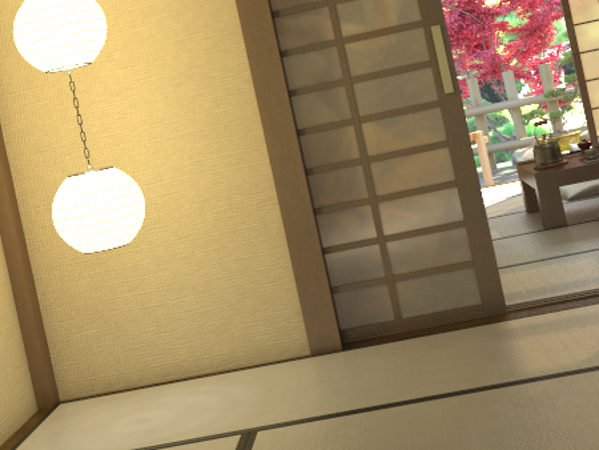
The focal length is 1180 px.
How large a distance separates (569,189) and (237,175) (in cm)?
397

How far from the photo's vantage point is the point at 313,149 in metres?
5.28

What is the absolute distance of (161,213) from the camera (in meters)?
5.23

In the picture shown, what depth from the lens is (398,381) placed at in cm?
446

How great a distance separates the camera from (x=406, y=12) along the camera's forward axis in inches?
204

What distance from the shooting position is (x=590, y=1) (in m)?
10.3

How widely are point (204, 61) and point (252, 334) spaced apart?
122 cm

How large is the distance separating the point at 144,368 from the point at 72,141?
106 cm

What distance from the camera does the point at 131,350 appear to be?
17.4 ft

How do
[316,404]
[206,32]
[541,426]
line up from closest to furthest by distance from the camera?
[541,426] → [316,404] → [206,32]

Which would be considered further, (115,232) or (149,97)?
(149,97)

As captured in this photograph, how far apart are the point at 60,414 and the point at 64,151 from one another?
1143 mm

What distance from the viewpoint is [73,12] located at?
433 centimetres

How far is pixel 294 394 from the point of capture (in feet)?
15.0

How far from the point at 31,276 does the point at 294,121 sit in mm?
1370

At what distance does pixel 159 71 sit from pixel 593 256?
2468 mm

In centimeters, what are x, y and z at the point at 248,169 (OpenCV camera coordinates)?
(-23, -24, 518)

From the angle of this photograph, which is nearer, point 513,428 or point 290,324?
point 513,428

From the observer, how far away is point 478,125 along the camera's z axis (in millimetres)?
13050

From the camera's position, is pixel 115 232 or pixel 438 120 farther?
pixel 438 120

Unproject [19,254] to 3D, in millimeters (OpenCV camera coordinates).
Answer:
(-1239, 133, 5197)

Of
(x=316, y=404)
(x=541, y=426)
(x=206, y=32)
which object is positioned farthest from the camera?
(x=206, y=32)

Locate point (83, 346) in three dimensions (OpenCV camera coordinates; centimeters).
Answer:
(-97, 54, 533)
